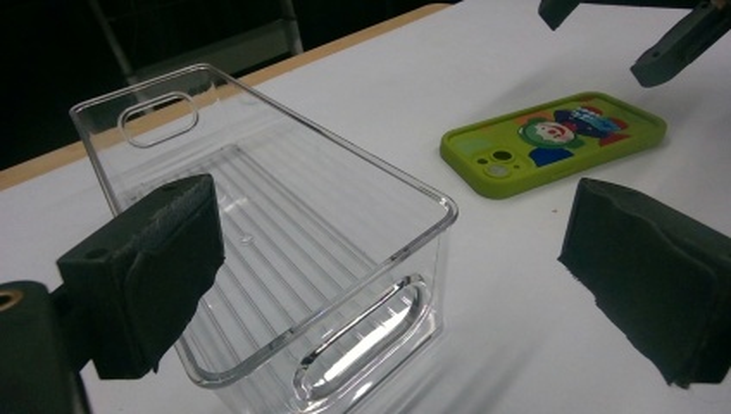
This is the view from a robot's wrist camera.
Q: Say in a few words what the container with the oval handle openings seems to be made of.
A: Clear plastic
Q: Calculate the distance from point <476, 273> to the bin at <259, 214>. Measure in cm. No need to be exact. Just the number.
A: 15
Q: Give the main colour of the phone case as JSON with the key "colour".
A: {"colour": "lime green"}
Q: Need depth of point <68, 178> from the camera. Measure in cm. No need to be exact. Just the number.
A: 33
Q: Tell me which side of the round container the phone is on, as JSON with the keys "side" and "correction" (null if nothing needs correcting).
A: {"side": "right", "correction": "The container is rectangular, not round."}
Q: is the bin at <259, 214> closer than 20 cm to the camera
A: no
